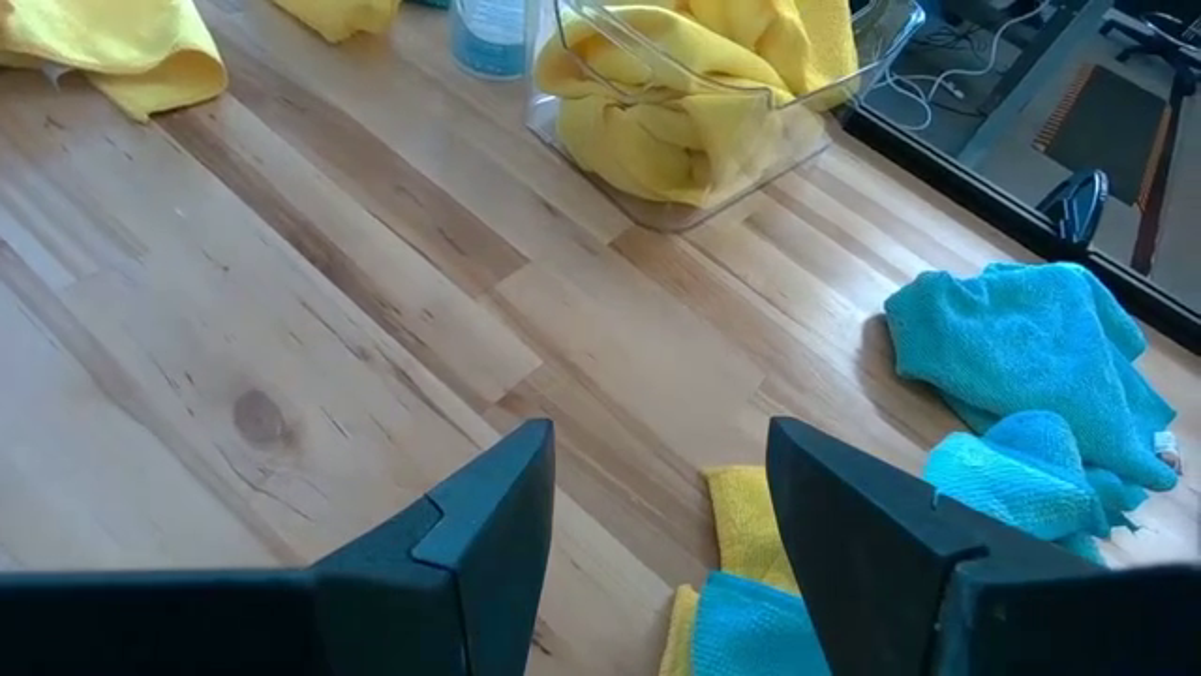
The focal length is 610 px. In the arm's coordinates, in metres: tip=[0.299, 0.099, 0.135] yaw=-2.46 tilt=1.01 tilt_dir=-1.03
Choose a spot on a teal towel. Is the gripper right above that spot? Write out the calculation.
Teal towel: at (1019, 337)
Spot straight below the gripper: (553, 622)
Offset right in the image ≈ 0.259 m
Offset up in the image ≈ 0.158 m
Image right, in the arm's axes = (cos(yaw), sin(yaw)) = (cos(-2.46), sin(-2.46)) = (-0.777, -0.630)
Image up, in the arm's axes = (-sin(yaw), cos(yaw)) = (0.630, -0.777)
Move = offset right × image right + offset up × image up = 0.259 × (-0.777, -0.630) + 0.158 × (0.630, -0.777) = (-0.102, -0.286) m
New position = tip + move = (0.299, 0.099) + (-0.102, -0.286) = (0.197, -0.187) m
Distance to move = √((-0.102)² + (-0.286)²) = 0.304 m
Lined up (within 0.02 m)? 0.304 ≥ 0.02, so no
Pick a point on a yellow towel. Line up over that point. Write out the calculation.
Yellow towel: at (136, 44)
Spot straight below the gripper: (553, 622)
Offset right in the image ≈ -0.257 m
Offset up in the image ≈ 0.286 m
Image right, in the arm's axes = (cos(yaw), sin(yaw)) = (cos(-2.46), sin(-2.46)) = (-0.777, -0.630)
Image up, in the arm's axes = (-sin(yaw), cos(yaw)) = (0.630, -0.777)
Move = offset right × image right + offset up × image up = -0.257 × (-0.777, -0.630) + 0.286 × (0.630, -0.777) = (0.380, -0.060) m
New position = tip + move = (0.299, 0.099) + (0.380, -0.060) = (0.679, 0.039) m
Distance to move = √(0.380² + (-0.060)²) = 0.385 m
Already lined up (within 0.02 m)? 0.385 ≥ 0.02, so no
